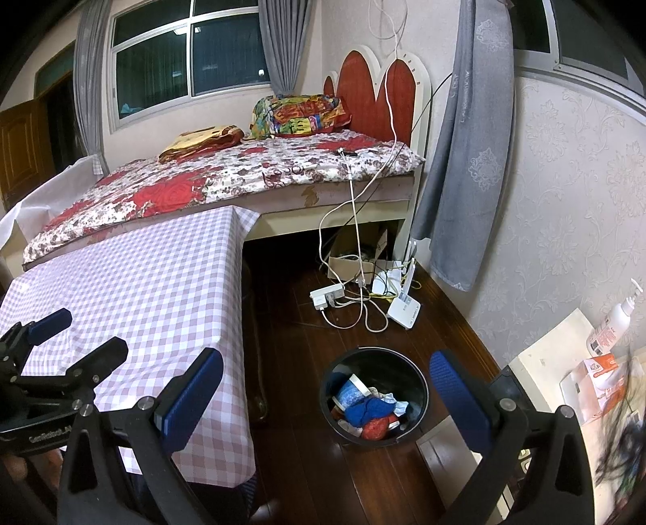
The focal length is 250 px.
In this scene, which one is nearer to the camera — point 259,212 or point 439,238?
point 439,238

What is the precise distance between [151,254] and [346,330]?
2.257ft

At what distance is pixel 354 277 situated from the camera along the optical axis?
103.8 cm

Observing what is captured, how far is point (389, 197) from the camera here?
91.3cm

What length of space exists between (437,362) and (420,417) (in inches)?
16.92

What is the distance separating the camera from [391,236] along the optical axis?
3.752 ft

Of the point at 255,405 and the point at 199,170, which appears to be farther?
the point at 199,170

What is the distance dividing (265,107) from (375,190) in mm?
1172

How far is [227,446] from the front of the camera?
0.238 m

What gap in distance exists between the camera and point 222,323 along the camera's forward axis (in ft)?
1.221

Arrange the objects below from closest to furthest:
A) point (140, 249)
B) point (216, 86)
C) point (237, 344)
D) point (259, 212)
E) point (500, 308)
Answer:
point (237, 344) < point (140, 249) < point (500, 308) < point (259, 212) < point (216, 86)

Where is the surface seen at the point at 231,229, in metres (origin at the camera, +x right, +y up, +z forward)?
(-0.249, 0.130, 0.616)

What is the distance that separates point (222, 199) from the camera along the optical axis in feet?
2.367

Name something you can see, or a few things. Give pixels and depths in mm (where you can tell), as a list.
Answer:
- power strip (328, 296): 960 mm
- round black bin (374, 398): 545 mm
- pump bottle (612, 323)
- low cabinet (541, 364)
- white router (404, 311): 911 mm

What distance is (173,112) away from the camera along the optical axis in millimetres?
1531

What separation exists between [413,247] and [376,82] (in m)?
0.851

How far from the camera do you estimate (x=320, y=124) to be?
1301 mm

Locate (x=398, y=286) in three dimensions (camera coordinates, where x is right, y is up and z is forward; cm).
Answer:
(30.9, -3.5, 102.2)
